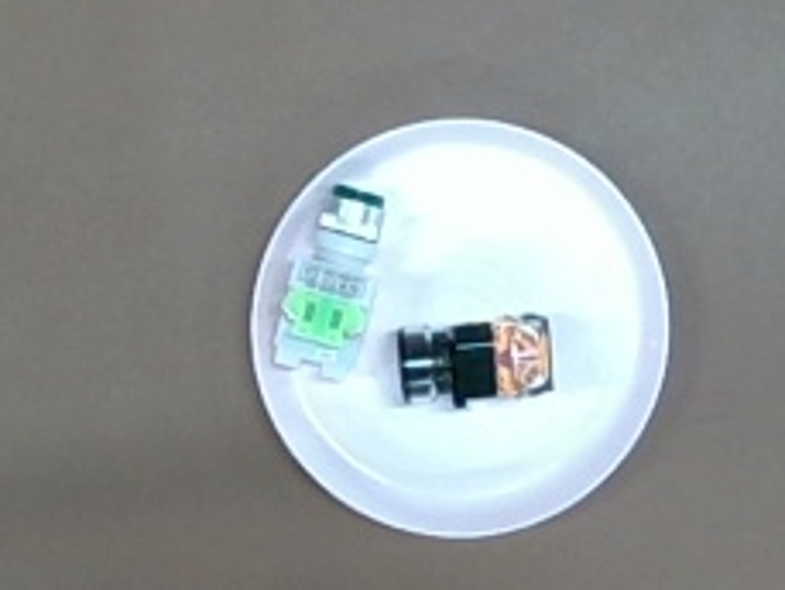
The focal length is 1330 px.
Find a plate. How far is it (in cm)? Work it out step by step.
Location: (498, 228)
Opposite edges: (251, 329), (666, 329)
Size in pixels = 666 − 251 = 415 px
Physical size ≈ 18.4 cm
Distance from the camera = focal length × physical size ÷ size in pixels = 1330 × 18.4 ÷ 415 = 59.0 cm
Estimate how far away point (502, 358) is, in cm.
58.2
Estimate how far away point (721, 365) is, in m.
0.603
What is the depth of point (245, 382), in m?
0.609
